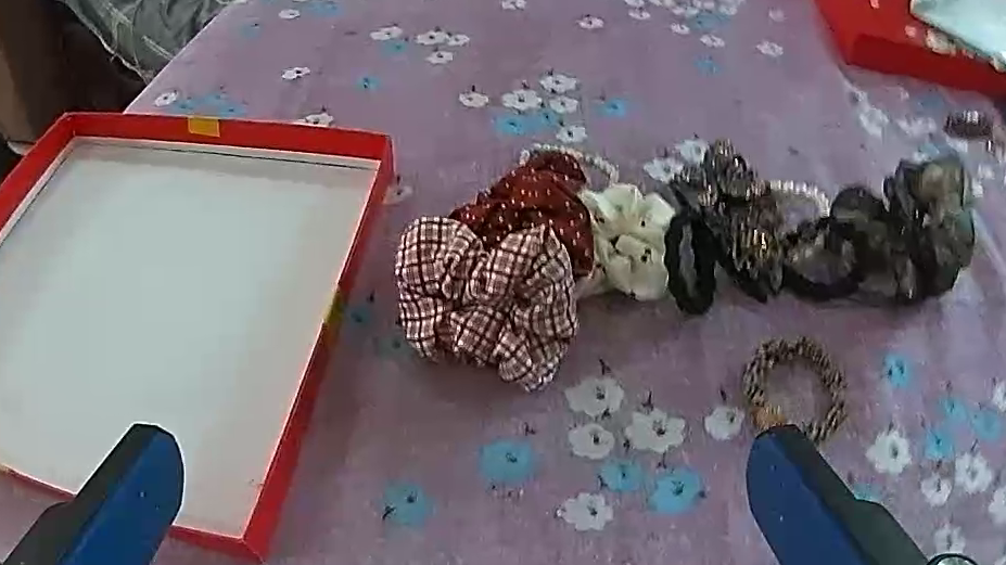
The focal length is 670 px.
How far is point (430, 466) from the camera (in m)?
0.29
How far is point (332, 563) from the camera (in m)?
0.26
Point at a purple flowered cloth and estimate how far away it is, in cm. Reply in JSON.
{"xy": [527, 23], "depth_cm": 56.5}
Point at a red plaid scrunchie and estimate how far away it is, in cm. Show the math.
Position in the image: (489, 289)
Edges: (397, 297), (576, 310)
Size in the image = √((576 - 397)² + (310 - 297)²) = 179 px
Actual size ≈ 8.5 cm
Distance from the camera = focal length · actual size / size in the image = 670 · 8.5 / 179 = 31.8 cm
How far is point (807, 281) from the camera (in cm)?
34.4
